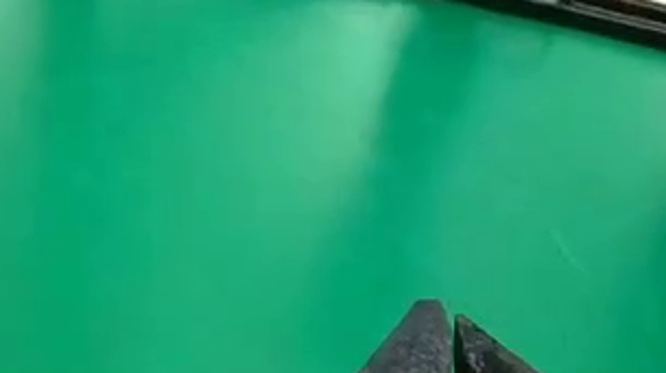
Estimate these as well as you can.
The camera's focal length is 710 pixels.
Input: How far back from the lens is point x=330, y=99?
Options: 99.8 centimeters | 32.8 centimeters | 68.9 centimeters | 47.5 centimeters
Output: 47.5 centimeters
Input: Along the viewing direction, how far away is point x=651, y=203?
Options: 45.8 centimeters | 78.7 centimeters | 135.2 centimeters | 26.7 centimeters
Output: 45.8 centimeters
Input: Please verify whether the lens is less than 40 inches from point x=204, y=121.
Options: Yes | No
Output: Yes
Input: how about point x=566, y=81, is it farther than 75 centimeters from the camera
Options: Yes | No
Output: No
